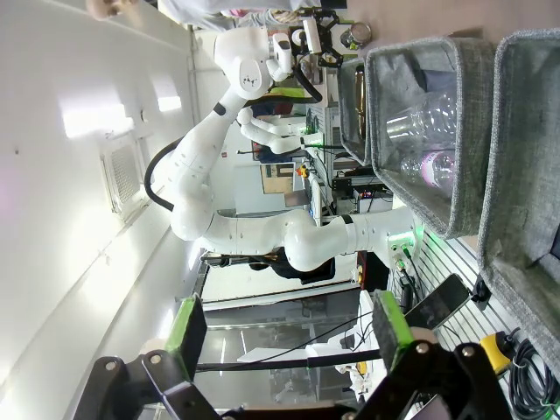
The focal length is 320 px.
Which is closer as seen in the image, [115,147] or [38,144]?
[38,144]

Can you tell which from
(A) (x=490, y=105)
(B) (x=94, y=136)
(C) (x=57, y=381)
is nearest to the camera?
(A) (x=490, y=105)

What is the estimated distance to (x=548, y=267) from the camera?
0.745ft

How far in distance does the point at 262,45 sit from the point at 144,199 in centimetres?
280.9

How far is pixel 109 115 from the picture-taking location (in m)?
2.449

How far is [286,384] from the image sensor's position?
296.7cm

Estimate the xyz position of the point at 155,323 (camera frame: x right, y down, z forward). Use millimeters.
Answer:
(-1289, 1112, 2967)

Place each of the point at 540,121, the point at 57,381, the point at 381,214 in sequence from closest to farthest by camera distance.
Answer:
the point at 540,121, the point at 381,214, the point at 57,381

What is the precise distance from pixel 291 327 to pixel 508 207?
3428 mm

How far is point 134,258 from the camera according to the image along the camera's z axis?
2.751 metres

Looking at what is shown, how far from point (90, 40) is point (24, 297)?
2077 millimetres

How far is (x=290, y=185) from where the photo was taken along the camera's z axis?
3.071m

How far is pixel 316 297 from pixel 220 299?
1072mm

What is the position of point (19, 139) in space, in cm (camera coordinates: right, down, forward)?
(-154.2, -45.0, 137.8)

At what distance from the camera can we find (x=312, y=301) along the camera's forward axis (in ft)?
11.281

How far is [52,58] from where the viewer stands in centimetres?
160.9

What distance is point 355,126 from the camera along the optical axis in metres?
0.841

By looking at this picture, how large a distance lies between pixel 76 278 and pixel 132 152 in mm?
1483

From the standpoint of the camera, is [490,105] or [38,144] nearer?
[490,105]

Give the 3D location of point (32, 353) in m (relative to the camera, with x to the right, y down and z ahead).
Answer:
(-1.444, 0.803, 1.311)

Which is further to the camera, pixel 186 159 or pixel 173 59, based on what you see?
pixel 173 59

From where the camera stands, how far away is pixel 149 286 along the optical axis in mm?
2973

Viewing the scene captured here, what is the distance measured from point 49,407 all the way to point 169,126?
3506 mm
